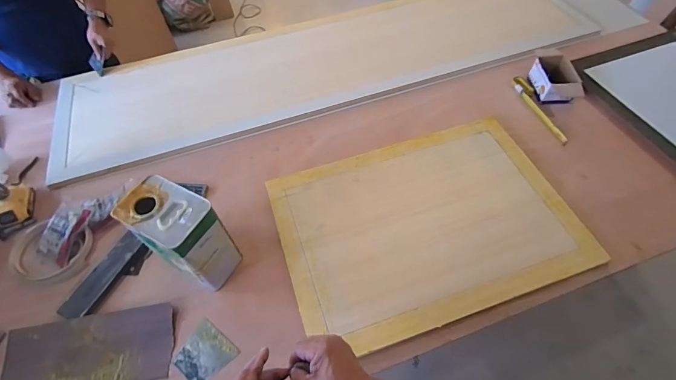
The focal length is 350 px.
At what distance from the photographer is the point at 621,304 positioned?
149.1 centimetres

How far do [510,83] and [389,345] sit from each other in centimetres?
88.6

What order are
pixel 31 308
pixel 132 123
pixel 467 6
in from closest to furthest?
pixel 31 308, pixel 132 123, pixel 467 6

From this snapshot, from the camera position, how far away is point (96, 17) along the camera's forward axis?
113.4 cm

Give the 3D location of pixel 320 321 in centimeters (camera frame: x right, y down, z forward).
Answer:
(-3.5, 26.9, 71.2)

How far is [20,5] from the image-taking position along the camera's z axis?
3.795ft

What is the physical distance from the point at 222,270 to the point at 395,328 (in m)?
0.379

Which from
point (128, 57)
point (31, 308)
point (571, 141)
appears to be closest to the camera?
point (31, 308)

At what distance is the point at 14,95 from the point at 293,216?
99.4cm

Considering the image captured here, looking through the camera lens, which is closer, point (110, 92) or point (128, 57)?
point (110, 92)

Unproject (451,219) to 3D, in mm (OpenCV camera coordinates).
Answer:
(278, 72, 844)

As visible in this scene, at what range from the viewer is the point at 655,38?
1.180 m

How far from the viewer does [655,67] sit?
1.240 m

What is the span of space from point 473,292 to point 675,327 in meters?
1.336

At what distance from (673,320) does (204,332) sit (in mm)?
1845

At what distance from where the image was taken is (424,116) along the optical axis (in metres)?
1.052

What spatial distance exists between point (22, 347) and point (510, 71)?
4.708ft

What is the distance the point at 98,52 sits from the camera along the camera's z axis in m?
1.154

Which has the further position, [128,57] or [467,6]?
[128,57]

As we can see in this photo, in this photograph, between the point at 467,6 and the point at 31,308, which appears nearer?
the point at 31,308

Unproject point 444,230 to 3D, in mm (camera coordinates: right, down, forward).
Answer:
(255, 97, 830)

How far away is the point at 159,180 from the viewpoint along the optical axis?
65.9 cm

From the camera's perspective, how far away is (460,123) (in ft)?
3.438
